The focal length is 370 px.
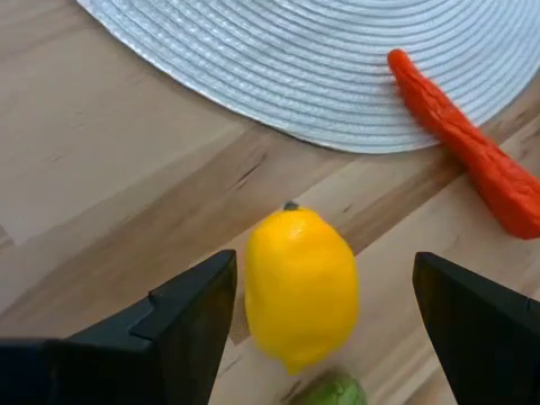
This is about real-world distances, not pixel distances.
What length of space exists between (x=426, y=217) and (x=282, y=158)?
9.3 cm

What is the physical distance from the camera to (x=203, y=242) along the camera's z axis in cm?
17.0

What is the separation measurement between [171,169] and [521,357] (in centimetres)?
14.4

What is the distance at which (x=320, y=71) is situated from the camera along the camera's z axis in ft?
0.611

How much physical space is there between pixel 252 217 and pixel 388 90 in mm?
103

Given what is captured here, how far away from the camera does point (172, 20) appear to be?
0.167 m

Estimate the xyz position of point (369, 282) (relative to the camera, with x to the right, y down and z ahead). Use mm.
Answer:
(54, 44, 193)

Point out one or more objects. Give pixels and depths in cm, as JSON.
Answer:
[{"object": "yellow lemon", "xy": [299, 286], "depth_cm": 13.3}]

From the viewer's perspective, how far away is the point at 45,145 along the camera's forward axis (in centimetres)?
15.3

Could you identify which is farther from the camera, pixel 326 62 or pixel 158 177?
pixel 326 62

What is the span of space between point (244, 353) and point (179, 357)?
116 mm

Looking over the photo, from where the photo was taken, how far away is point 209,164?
0.561 ft

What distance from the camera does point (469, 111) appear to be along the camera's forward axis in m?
0.213

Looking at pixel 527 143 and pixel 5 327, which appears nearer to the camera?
pixel 5 327

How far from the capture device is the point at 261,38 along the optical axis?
0.179 metres

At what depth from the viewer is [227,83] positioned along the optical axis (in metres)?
0.173

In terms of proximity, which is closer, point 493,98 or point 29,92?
point 29,92

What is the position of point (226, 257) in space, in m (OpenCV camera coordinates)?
(-0.012, 0.015, 0.100)
